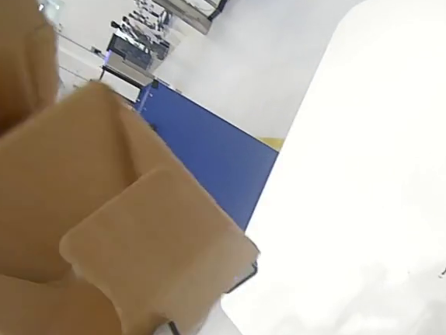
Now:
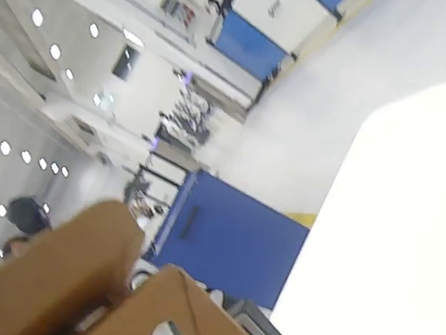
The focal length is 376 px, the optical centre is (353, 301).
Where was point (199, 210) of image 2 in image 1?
[156, 127]
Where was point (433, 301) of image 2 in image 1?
[413, 214]
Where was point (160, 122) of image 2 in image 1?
[113, 33]
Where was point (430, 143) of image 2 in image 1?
[415, 35]
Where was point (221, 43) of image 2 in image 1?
out of view
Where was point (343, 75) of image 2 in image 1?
out of view
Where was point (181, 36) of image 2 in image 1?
out of view
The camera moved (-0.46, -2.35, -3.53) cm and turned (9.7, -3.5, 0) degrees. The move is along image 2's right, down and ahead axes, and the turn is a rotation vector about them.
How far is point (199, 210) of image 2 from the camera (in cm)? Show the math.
In image 1: (156, 127)
Lens distortion: too large to triangulate
Depth by eye ≈ 137.3 cm
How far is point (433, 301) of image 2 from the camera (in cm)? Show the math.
In image 1: (413, 214)
Lens distortion: small
Corrected for the turn = (413, 214) rotated by (-9.7, 3.5, 0) degrees = (435, 279)
Parallax in y = 279 − 301 = -22 px
Pixels from centre = 279 − 301 = -22 px
Depth = (focal length × move down − pixels from centre × move ahead) ÷ parallax = (376 × (-2.35) − (-22) × (-3.53)) ÷ (-22) = (-883.6 − 77.66) ÷ (-22) = -961.26 ÷ (-22) = 43.7 cm
